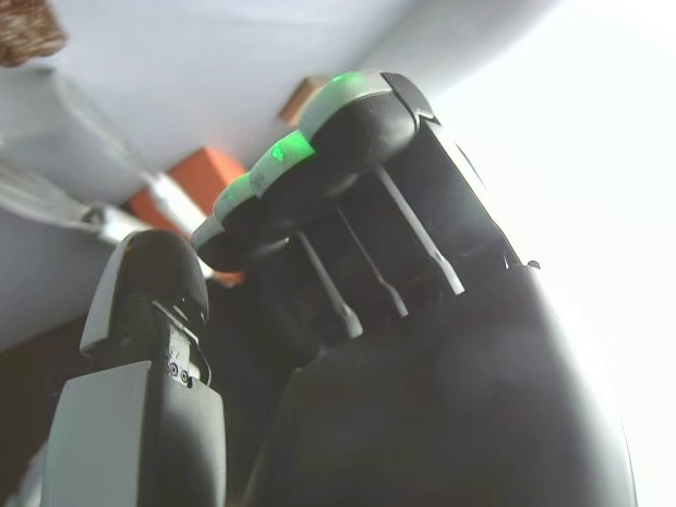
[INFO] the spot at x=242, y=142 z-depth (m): 0.400
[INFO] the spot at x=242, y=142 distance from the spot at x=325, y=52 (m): 0.127
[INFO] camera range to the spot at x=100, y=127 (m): 0.260
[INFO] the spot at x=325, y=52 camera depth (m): 0.340
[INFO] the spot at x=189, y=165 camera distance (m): 0.365
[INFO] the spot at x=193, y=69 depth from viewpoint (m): 0.263
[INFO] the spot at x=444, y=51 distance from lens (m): 0.357
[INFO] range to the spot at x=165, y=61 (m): 0.242
